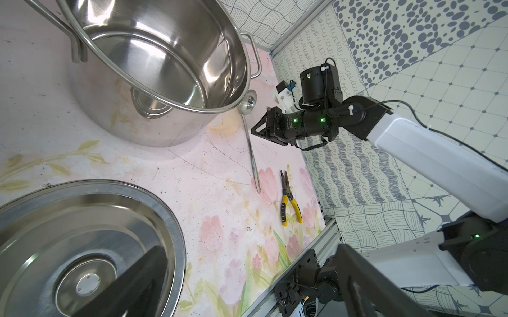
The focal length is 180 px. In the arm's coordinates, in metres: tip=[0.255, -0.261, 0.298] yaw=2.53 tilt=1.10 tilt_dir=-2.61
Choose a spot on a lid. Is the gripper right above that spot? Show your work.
Lid: at (78, 230)
Spot straight below the gripper: (141, 253)
Offset right in the picture ≈ -0.086 m
Offset up in the picture ≈ 0.027 m
Picture right, in the arm's axes = (cos(yaw), sin(yaw)) = (cos(2.53), sin(2.53)) = (-0.819, 0.574)
Picture up, in the arm's axes = (-sin(yaw), cos(yaw)) = (-0.574, -0.819)
Move = offset right · picture right + offset up · picture up = -0.086 · (-0.819, 0.574) + 0.027 · (-0.574, -0.819) = (0.055, -0.071) m
New position = tip + move = (0.255, -0.261) + (0.055, -0.071) = (0.310, -0.332) m
Distance to move = √(0.055² + (-0.071)²) = 0.090 m
Lined up (within 0.02 m)? 0.090 ≥ 0.02, so no
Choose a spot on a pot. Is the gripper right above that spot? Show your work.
Pot: at (163, 74)
Spot straight below the gripper: (141, 253)
Offset right in the picture ≈ -0.045 m (measured in the arm's xy plane; from this camera angle, the point appears right of the landing spot)
Offset up in the picture ≈ 0.339 m
Picture right, in the arm's axes = (cos(yaw), sin(yaw)) = (cos(2.53), sin(2.53)) = (-0.819, 0.574)
Picture up, in the arm's axes = (-sin(yaw), cos(yaw)) = (-0.574, -0.819)
Move = offset right · picture right + offset up · picture up = -0.045 · (-0.819, 0.574) + 0.339 · (-0.574, -0.819) = (-0.158, -0.303) m
New position = tip + move = (0.255, -0.261) + (-0.158, -0.303) = (0.097, -0.564) m
Distance to move = √((-0.158)² + (-0.303)²) = 0.342 m
Lined up (within 0.02 m)? 0.342 ≥ 0.02, so no
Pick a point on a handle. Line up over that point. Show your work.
Handle: at (78, 47)
Spot straight below the gripper: (141, 253)
Offset right in the picture ≈ -0.136 m
Offset up in the picture ≈ 0.187 m
Picture right, in the arm's axes = (cos(yaw), sin(yaw)) = (cos(2.53), sin(2.53)) = (-0.819, 0.574)
Picture up, in the arm's axes = (-sin(yaw), cos(yaw)) = (-0.574, -0.819)
Move = offset right · picture right + offset up · picture up = -0.136 · (-0.819, 0.574) + 0.187 · (-0.574, -0.819) = (0.004, -0.231) m
New position = tip + move = (0.255, -0.261) + (0.004, -0.231) = (0.259, -0.492) m
Distance to move = √(0.004² + (-0.231)²) = 0.231 m
Lined up before the move (within 0.02 m)? 0.231 ≥ 0.02, so no
